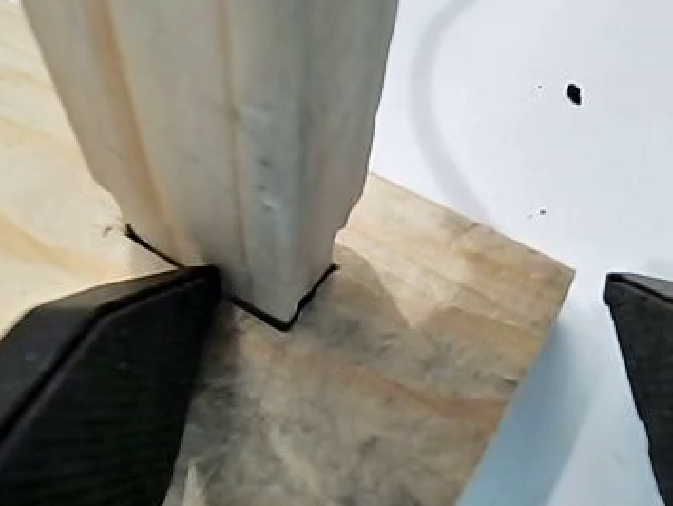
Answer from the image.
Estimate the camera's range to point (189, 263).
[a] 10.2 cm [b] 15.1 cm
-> [a]
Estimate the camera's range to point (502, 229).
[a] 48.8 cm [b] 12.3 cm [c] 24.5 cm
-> [b]
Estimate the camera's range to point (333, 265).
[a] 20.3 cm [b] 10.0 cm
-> [b]
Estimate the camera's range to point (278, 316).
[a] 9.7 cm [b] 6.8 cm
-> [a]
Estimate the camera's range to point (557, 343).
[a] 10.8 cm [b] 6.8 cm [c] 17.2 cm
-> [a]
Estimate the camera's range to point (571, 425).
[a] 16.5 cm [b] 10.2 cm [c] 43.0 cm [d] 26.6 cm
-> [b]
